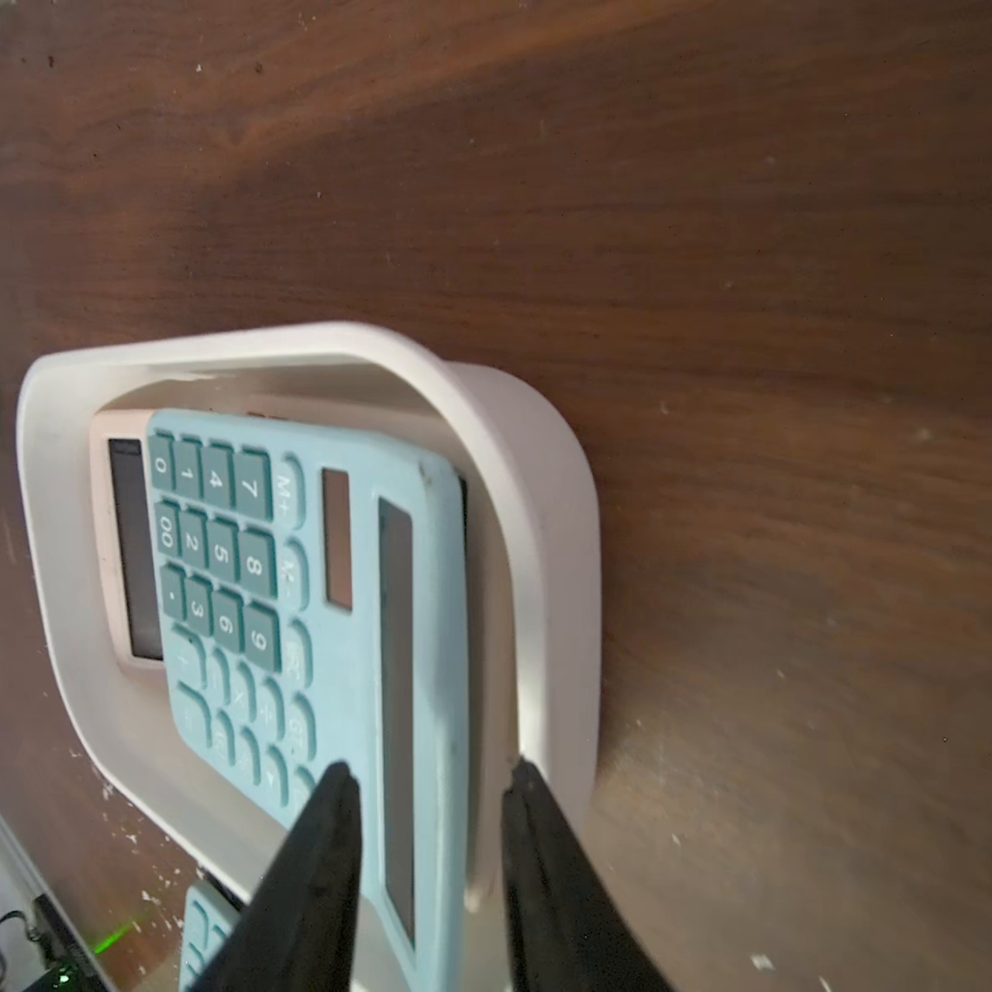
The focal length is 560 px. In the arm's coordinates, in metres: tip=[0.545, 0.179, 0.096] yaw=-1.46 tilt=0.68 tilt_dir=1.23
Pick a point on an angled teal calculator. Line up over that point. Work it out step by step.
Angled teal calculator: pixel (307, 525)
Spot straight below the gripper: (597, 626)
Error right in the image ≈ -0.056 m
Error up in the image ≈ 0.031 m
Image right, in the arm's axes = (cos(yaw), sin(yaw)) = (cos(-1.46), sin(-1.46)) = (0.111, -0.994)
Image up, in the arm's axes = (-sin(yaw), cos(yaw)) = (0.994, 0.111)
Move = error right × image right + error up × image up = -0.056 × (0.111, -0.994) + 0.031 × (0.994, 0.111) = (0.025, 0.059) m
New position = tip + move = (0.545, 0.179) + (0.025, 0.059) = (0.570, 0.238) m
Distance to move = √(0.025² + 0.059²) = 0.064 m
Lined up before moving (within 0.02 m)? 0.064 ≥ 0.02, so no
